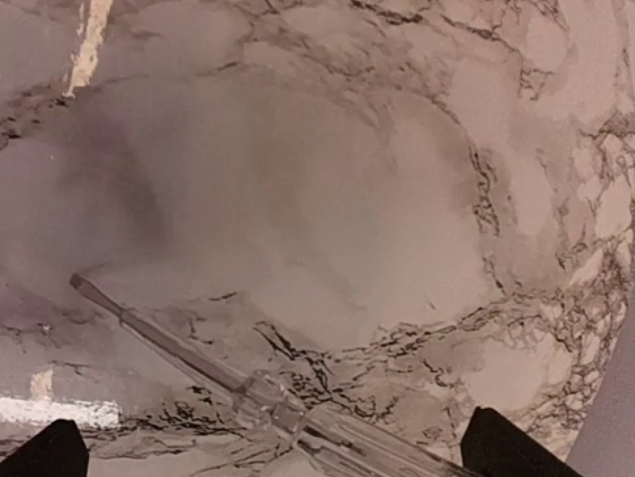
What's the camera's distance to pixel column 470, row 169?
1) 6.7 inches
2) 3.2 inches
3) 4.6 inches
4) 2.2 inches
1)
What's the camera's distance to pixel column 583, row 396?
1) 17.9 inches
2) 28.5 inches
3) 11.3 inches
3)
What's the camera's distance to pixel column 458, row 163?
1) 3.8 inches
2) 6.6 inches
2)
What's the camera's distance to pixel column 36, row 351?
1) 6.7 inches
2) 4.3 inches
2)
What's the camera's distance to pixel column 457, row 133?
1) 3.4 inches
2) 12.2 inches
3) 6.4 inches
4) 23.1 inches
3)
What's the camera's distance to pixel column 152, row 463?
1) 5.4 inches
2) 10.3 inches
1)
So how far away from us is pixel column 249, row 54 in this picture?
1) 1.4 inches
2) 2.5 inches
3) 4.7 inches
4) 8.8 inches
3)
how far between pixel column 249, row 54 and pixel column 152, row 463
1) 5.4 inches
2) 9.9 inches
1)
